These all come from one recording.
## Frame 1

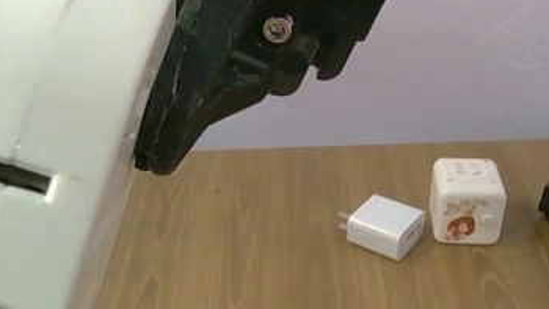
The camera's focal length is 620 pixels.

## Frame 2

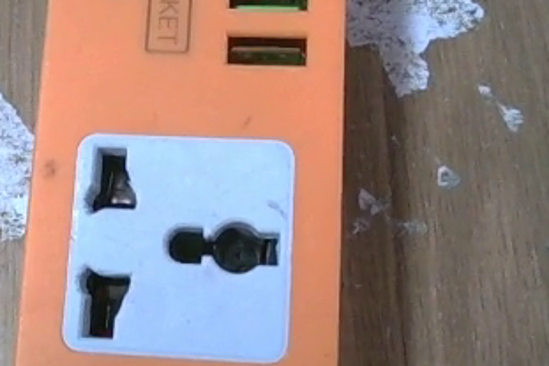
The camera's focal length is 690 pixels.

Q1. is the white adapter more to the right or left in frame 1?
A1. Right.

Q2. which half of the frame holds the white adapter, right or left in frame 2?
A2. Left.

